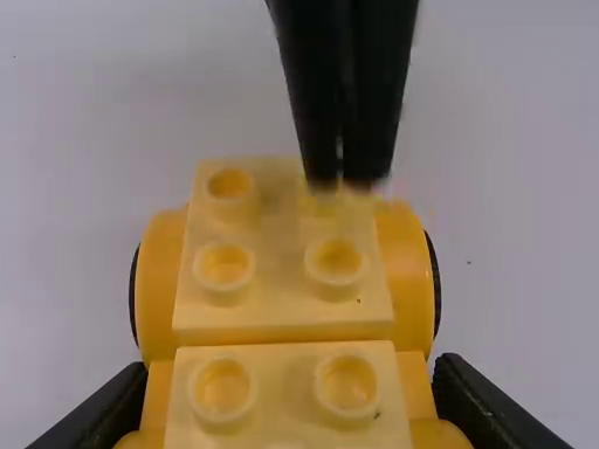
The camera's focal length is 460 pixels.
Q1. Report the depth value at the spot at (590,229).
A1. Approximately 12.8 cm.

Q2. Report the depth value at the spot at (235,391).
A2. Approximately 6.3 cm.

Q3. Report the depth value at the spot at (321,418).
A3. Approximately 6.0 cm.

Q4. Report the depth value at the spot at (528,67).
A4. Approximately 17.2 cm.

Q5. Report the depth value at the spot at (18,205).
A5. Approximately 13.4 cm.

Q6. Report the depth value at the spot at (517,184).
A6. Approximately 13.8 cm.

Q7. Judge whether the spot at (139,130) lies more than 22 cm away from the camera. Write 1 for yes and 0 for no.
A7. 0

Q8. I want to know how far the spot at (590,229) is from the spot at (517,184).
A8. Approximately 2.3 cm.

